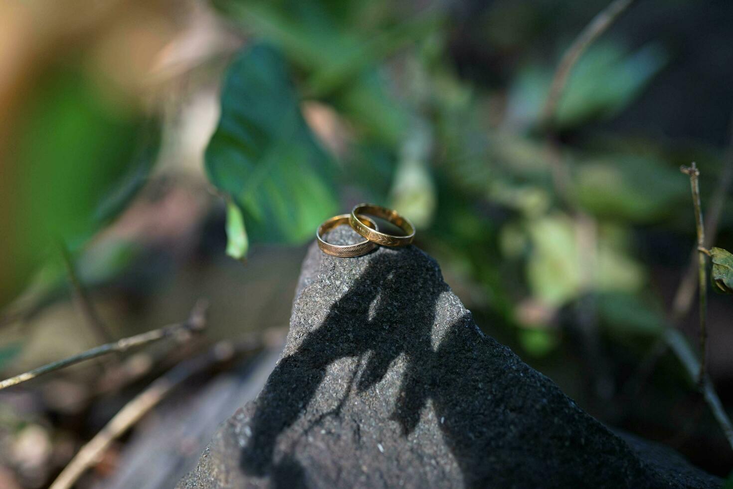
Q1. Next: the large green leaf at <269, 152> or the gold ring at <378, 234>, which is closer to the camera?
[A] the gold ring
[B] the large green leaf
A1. A

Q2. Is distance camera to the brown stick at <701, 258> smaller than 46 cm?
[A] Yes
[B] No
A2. A

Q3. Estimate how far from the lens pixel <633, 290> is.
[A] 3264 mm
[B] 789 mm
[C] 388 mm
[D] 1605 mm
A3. C

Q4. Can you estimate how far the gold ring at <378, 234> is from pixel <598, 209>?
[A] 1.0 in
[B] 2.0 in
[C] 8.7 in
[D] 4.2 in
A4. C

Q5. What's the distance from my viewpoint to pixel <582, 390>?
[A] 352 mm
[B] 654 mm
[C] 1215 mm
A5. A

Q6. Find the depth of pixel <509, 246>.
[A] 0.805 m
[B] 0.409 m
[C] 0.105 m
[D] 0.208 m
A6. B

